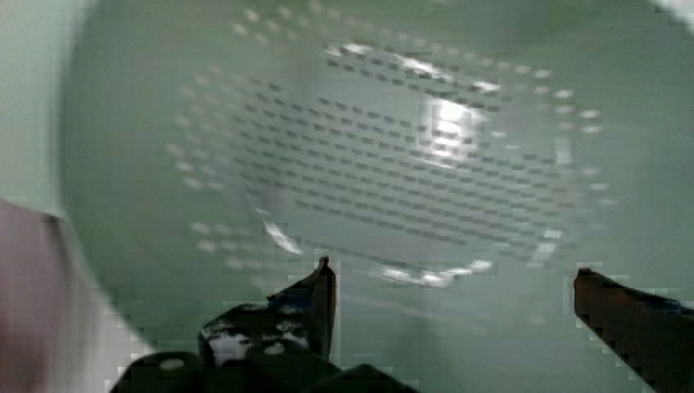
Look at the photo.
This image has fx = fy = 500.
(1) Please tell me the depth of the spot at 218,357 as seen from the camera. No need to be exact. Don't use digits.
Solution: Ten centimetres
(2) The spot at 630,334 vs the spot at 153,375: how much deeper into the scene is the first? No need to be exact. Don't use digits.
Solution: Five centimetres
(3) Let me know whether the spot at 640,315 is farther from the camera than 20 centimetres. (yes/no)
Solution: No
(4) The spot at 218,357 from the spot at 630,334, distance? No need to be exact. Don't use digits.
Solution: Eleven centimetres
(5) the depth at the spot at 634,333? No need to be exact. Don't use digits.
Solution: Fourteen centimetres
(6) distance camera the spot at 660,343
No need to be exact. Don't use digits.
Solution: Thirteen centimetres
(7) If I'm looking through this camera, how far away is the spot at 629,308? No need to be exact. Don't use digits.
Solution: Fourteen centimetres
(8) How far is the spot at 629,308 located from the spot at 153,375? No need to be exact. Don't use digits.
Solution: Twelve centimetres
